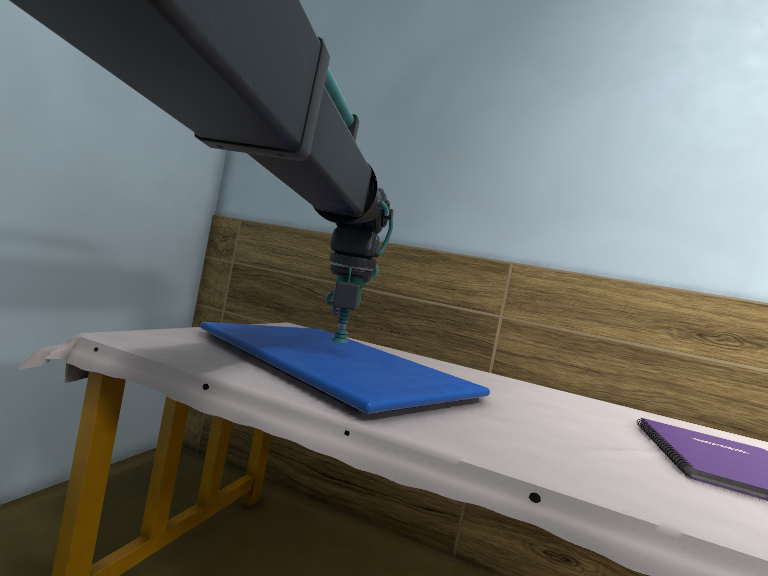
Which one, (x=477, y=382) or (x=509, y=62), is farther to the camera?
(x=509, y=62)

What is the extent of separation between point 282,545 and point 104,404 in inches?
18.84

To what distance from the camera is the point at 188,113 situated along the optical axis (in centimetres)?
24.2

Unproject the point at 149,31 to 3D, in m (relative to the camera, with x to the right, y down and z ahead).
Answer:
(-0.091, -0.100, 0.162)

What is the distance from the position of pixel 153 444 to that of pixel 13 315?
508 millimetres

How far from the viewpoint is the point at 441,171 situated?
3.088 feet

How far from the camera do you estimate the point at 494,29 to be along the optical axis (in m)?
0.918

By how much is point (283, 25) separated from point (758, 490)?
22.19 inches

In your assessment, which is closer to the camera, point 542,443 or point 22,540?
point 542,443

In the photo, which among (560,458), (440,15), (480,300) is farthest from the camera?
(440,15)

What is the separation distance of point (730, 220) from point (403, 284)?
0.627 metres

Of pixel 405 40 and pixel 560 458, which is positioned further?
pixel 405 40

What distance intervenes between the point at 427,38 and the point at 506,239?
509mm

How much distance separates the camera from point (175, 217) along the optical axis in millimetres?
1027

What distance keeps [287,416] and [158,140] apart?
817mm

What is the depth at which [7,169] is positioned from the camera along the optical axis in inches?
27.38

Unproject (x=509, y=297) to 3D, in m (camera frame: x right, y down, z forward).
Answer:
(0.263, 0.020, 0.872)

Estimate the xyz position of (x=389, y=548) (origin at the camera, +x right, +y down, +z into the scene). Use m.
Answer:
(0.012, 0.546, 0.873)

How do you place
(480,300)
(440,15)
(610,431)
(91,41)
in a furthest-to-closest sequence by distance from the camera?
1. (440,15)
2. (480,300)
3. (610,431)
4. (91,41)

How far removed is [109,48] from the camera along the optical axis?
18.2 centimetres

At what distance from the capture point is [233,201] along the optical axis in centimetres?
112.7

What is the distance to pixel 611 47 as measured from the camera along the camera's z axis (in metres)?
0.839

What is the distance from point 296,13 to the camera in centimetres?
23.3
